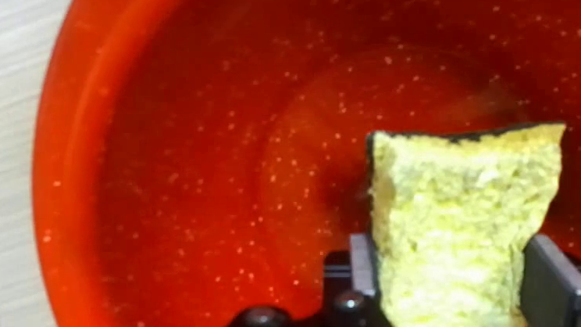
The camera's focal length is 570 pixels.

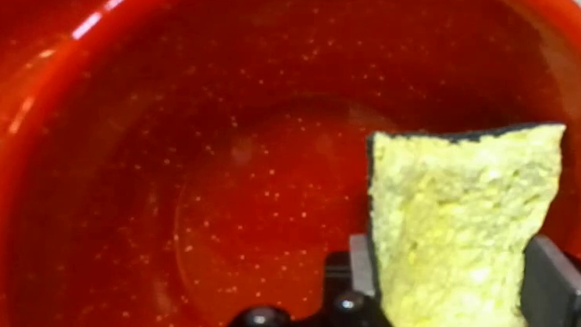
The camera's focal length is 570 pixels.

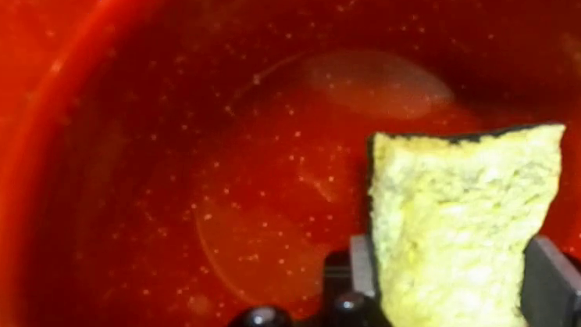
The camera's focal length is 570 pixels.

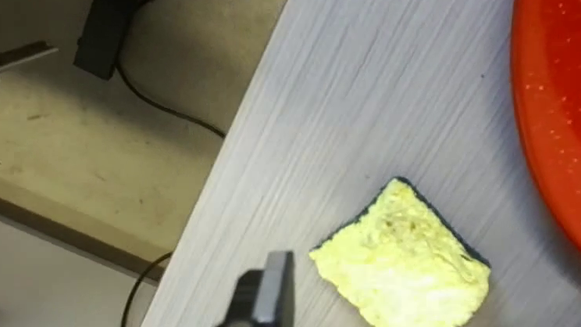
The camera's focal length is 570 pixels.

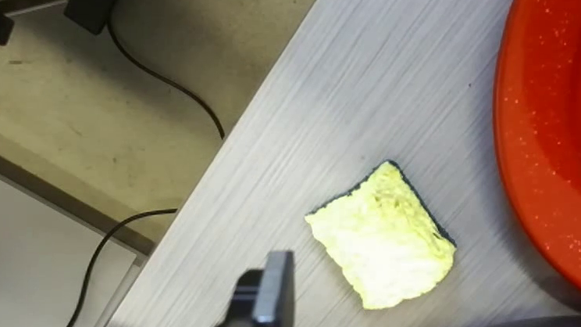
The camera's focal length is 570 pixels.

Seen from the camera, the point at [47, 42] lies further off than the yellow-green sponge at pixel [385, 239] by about 0.957 m.
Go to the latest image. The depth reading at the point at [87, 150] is 1.315 m.
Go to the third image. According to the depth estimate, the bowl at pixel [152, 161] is 0.152 m from the camera.
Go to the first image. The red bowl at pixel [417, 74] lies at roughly 0.169 m from the camera.
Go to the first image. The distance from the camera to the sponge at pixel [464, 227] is 0.147 m.
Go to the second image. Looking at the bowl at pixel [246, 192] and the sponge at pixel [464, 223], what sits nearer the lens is the sponge.
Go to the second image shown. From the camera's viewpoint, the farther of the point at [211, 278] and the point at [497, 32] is the point at [211, 278].
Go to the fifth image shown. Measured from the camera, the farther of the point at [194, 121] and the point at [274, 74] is the point at [194, 121].
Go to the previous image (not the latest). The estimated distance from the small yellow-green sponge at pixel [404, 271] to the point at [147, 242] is 1.175 m.
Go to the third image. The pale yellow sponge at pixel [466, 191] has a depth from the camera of 0.151 m.
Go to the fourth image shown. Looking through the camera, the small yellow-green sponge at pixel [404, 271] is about 0.232 m away.
